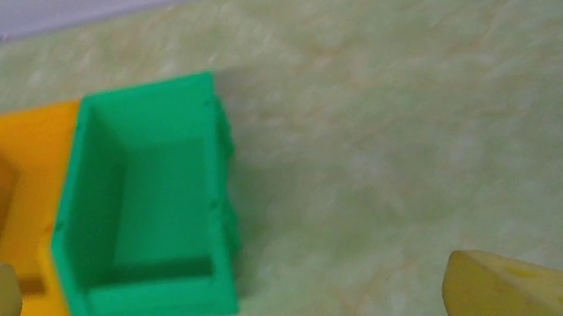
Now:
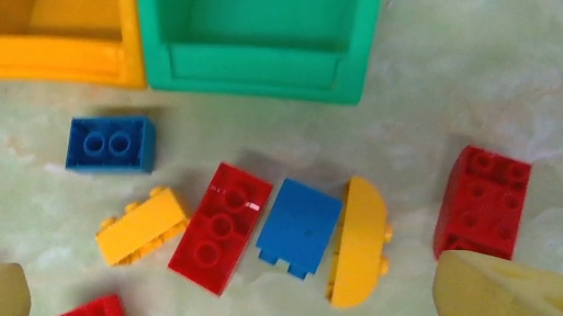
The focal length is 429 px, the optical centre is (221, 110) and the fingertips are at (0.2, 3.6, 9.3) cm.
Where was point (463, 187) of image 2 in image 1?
out of view
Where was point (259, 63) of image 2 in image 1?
[155, 294]
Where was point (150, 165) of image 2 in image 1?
out of view
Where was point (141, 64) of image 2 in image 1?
[66, 310]
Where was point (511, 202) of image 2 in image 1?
out of view
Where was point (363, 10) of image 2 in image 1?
[215, 244]
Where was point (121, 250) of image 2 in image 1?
out of view
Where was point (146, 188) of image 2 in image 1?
out of view
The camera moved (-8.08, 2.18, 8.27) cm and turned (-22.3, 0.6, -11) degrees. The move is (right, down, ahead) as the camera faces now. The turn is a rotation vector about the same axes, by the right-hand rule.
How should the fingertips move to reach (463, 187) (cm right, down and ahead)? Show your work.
Same point in image 1: out of view, so can't triangulate
Depth by eye: about 21.8 cm
Right of the camera: about 12.5 cm
Down from the camera: about 3.9 cm
Offset = (right, down, depth) - fingertips = (12.5, 3.9, 21.8) - (0.2, 3.6, 9.3) = (12.3, 0.3, 12.5) cm
Between the fingers? no
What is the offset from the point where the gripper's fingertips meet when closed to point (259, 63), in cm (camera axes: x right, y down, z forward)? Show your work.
Same point in image 1: (155, 294)
Lens distortion: small
Without the rotation = (155, 294) rotated by (22.3, -0.6, 11) degrees = (140, 103)
Parallax in x = 140 - 259 = -119 px
Pixels from centre = 140 - 221 = -81 px
Depth = (focal length * move right - pixels from centre * move ahead) / parallax = (429 * (-8.08) - (-81) * 8.27) / (-119) = (-3466.32 - (-669.87)) / (-119) = -2796.45 / (-119) = 23.5 cm
Right of the camera = (x - centre x) * depth / focal length = (259 - 221) * 23.5 / 429 = 2.1 cm
Down from the camera = (y - centre y) * depth / focal length = (63 - 110) * 23.5 / 429 = -2.6 cm
Offset = (right, down, depth) - fingertips = (2.1, -2.6, 23.5) - (0.2, 3.6, 9.3) = (1.9, -6.2, 14.2) cm
Between the fingers? no
